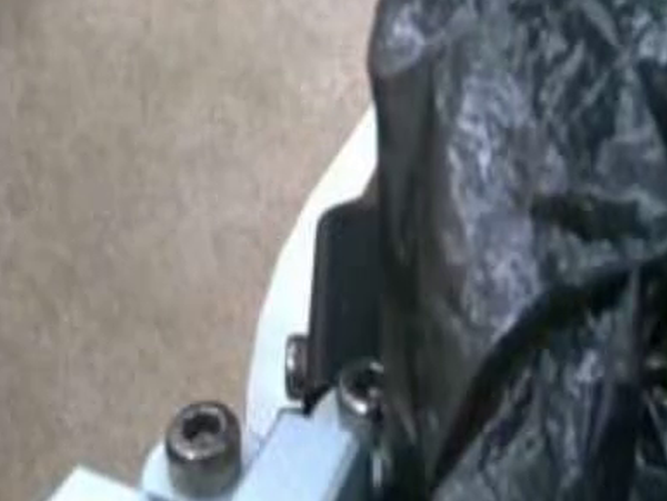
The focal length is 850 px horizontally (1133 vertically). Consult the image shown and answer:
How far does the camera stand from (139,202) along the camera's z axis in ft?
2.14

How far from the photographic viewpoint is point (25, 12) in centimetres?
71.5

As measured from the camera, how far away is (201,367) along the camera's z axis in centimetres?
59.8

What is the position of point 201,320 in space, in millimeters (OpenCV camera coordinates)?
(-94, 37, 617)

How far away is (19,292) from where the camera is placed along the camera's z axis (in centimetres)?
58.9

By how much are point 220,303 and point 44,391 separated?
130 millimetres

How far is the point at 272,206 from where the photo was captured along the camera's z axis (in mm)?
685

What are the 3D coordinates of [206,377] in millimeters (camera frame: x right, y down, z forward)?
(-86, 65, 592)

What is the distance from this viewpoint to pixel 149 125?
693 mm

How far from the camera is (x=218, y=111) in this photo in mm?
720

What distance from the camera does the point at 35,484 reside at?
0.53m

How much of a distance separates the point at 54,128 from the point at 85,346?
0.501 feet

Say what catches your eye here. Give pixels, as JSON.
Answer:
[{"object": "black bag", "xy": [624, 7]}]
